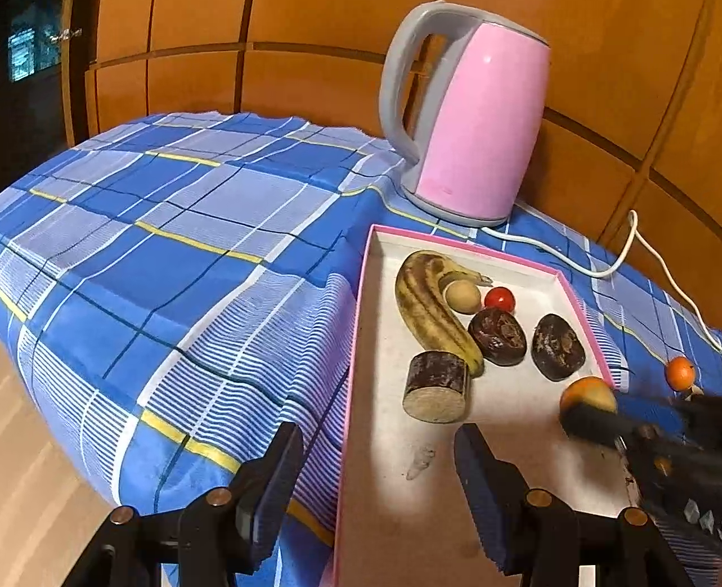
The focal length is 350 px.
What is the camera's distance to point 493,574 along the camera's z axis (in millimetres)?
119

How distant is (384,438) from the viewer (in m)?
0.172

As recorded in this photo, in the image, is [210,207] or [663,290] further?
[663,290]

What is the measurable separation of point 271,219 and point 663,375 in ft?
1.469

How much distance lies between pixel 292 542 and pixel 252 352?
4.44 inches

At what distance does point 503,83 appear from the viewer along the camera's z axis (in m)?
0.270

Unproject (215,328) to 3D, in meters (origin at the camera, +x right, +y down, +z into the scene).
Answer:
(-0.094, 0.021, 0.209)

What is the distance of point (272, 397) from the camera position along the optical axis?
0.579ft

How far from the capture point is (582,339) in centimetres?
23.6

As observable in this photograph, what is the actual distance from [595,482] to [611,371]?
10.2 centimetres

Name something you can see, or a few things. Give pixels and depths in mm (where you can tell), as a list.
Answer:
- tangerine [680, 373]
- tray [523, 443]: 179 mm
- kettle [470, 115]: 297 mm
- banana [428, 307]: 219 mm

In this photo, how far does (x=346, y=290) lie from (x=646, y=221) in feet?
1.666

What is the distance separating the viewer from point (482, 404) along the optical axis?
0.648 ft

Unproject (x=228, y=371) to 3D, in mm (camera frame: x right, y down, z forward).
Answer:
(-78, 44, 188)

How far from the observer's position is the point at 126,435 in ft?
0.483

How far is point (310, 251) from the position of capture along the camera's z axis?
29.3 cm

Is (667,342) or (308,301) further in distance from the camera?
(667,342)

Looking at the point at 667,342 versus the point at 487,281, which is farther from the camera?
the point at 667,342
